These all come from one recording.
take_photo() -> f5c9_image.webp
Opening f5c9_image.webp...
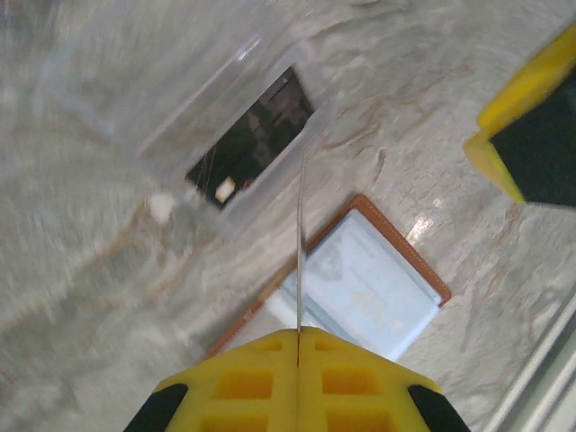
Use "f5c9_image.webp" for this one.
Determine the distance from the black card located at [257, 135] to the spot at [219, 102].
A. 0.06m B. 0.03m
B
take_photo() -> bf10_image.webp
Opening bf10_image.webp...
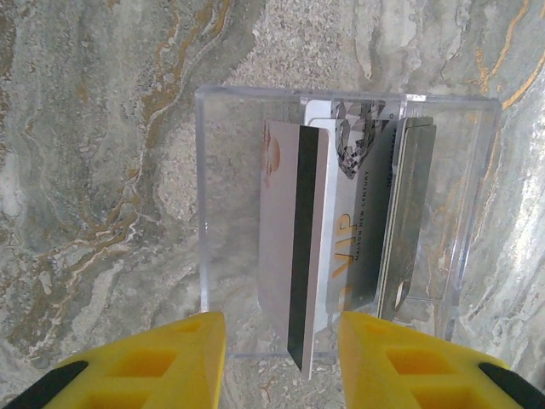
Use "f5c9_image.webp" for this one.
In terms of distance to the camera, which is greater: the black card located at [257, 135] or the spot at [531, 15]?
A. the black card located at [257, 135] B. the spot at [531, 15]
B
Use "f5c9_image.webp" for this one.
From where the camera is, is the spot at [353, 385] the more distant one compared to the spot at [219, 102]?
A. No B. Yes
A
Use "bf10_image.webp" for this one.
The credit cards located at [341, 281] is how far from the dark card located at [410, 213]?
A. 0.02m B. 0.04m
B
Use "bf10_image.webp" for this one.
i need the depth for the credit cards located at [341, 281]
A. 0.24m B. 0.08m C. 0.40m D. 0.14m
D
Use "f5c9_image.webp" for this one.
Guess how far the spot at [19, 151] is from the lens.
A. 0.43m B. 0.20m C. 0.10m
B
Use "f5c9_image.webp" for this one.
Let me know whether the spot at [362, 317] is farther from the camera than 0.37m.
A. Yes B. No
B
